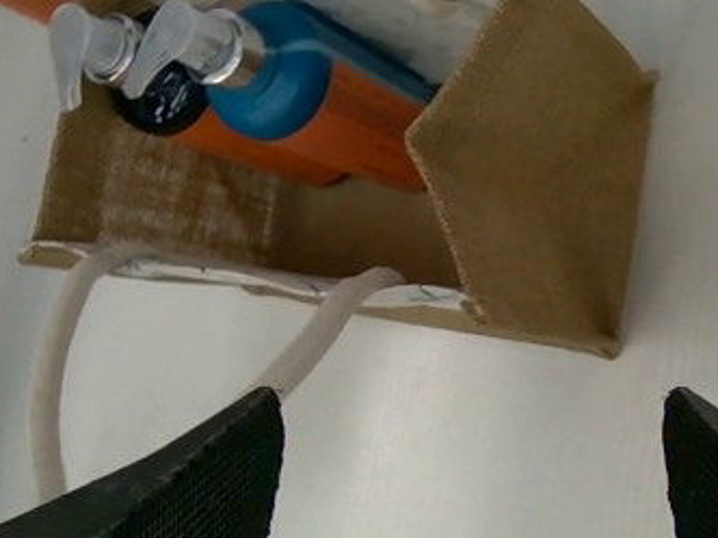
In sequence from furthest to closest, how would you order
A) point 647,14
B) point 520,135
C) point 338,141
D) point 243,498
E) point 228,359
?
point 228,359
point 647,14
point 338,141
point 520,135
point 243,498

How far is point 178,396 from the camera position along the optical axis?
1.758 feet

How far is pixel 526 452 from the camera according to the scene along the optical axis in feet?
1.364

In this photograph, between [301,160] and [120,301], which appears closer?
[301,160]

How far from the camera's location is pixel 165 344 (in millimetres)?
545

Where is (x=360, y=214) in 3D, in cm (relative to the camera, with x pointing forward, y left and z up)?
(47.9, -0.2, 3.0)

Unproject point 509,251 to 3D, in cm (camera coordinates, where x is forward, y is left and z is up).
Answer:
(31.0, -5.6, 0.6)

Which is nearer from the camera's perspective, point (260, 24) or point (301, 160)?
point (260, 24)

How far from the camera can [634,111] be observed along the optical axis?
39.1 centimetres

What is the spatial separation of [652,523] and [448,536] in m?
0.107

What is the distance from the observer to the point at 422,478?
44.5 centimetres

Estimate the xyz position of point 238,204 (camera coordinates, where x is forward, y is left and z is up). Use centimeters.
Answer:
(48.0, 6.4, 3.5)

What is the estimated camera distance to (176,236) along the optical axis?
1.428 ft

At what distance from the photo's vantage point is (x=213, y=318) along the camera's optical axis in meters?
0.528

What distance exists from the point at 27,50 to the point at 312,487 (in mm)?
378

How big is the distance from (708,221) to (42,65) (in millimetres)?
470

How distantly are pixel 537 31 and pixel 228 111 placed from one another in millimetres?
127

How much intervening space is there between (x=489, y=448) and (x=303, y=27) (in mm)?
223

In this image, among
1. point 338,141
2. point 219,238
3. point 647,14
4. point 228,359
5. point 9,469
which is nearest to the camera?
point 338,141

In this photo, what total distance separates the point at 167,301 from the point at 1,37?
25.5 cm

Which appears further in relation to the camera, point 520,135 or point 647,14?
point 647,14

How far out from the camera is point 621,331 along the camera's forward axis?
0.395 meters

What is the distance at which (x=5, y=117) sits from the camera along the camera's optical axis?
643mm
